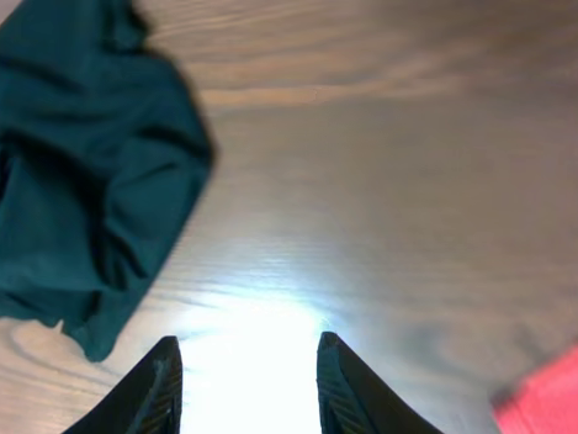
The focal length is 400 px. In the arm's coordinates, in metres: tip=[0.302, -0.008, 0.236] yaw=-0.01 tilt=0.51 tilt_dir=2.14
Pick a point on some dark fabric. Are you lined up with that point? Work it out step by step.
Dark fabric: pixel (51, 158)
Spot straight below the gripper: (334, 259)
Offset right in the image ≈ -0.271 m
Offset up in the image ≈ 0.091 m
Image right, in the arm's axes = (cos(yaw), sin(yaw)) = (cos(-0.01), sin(-0.01)) = (1.000, -0.010)
Image up, in the arm's axes = (-sin(yaw), cos(yaw)) = (0.010, 1.000)
Move = offset right · image right + offset up · image up = -0.271 · (1.000, -0.010) + 0.091 · (0.010, 1.000) = (-0.270, 0.094) m
New position = tip + move = (0.302, -0.008) + (-0.270, 0.094) = (0.032, 0.086) m
Distance to move = √((-0.270)² + 0.094²) = 0.286 m
Lined up (within 0.02 m)? 0.286 ≥ 0.02, so no
